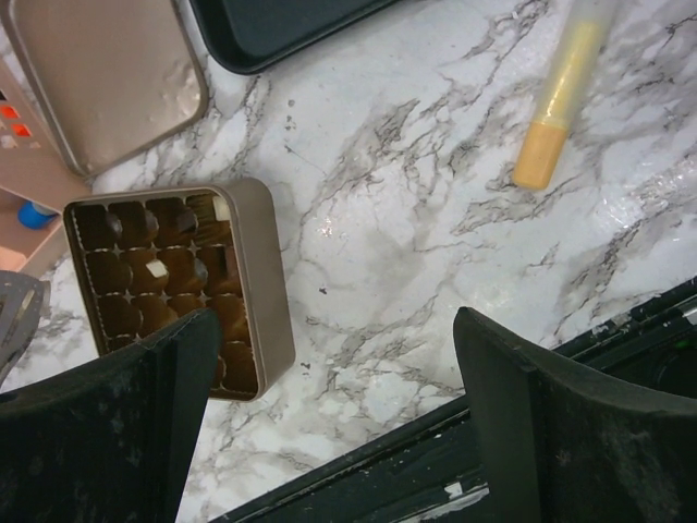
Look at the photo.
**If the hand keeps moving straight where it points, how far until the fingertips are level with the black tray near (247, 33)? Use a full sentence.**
To be level with the black tray near (247, 33), the gripper must still advance 274 mm.

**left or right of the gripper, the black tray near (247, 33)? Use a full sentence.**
The side of the gripper that the black tray near (247, 33) is on is the left.

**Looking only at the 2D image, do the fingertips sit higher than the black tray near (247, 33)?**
No.

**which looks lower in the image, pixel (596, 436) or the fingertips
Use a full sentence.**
In the image, pixel (596, 436) appears lower than the fingertips.

